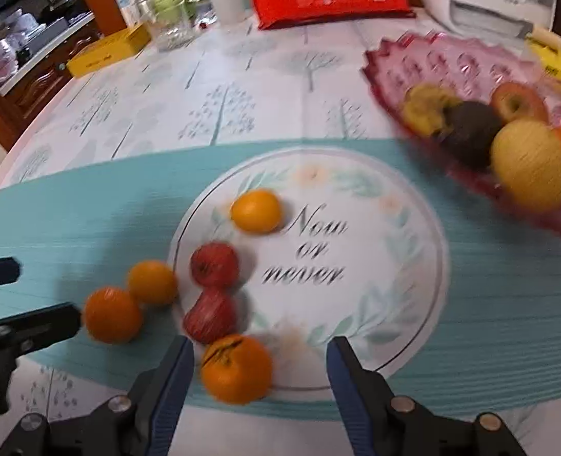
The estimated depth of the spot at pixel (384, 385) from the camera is 3.3 in.
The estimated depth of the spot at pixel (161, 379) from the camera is 3.2 in.
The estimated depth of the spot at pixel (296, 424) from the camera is 6.0 in.
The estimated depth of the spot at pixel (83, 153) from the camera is 13.6 in.
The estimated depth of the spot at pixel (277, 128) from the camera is 11.8 in.
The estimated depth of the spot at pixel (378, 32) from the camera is 16.9 in.
